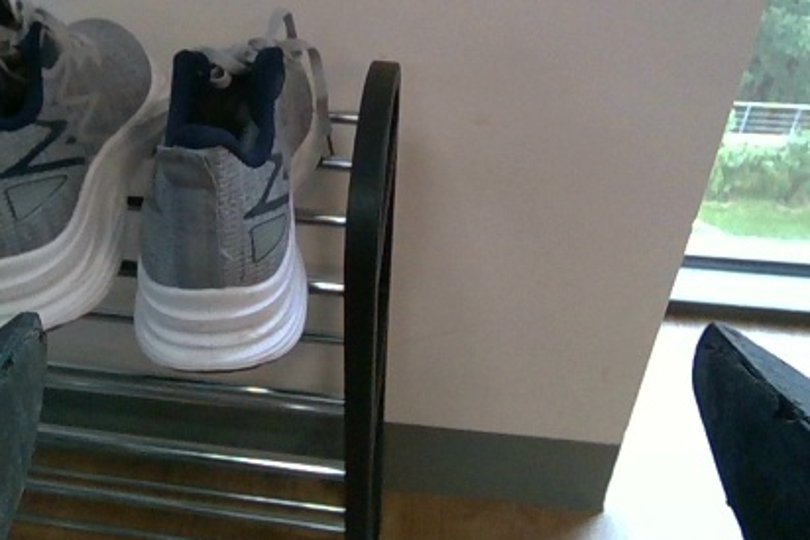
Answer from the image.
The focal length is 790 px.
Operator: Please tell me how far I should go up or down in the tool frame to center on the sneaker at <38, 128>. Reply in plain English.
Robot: The gripper's vertical error to the sneaker at <38, 128>, expressed in its own frame, is 9.2 cm down.
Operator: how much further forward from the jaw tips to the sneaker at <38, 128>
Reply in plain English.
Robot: For the fingertips to be even with the sneaker at <38, 128>, the arm must advance 23.8 cm.
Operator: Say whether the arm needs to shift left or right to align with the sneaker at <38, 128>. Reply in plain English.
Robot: The sneaker at <38, 128> is positioned to the gripper's left.
